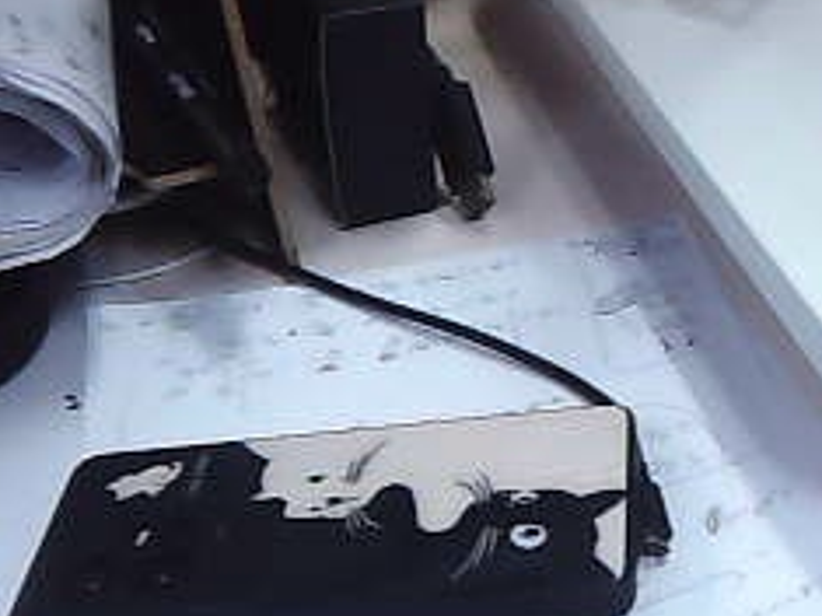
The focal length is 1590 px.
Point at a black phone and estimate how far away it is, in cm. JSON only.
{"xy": [449, 526], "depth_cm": 42.3}
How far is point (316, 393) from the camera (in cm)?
50.3
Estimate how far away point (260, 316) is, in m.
0.54
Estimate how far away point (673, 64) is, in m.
0.53
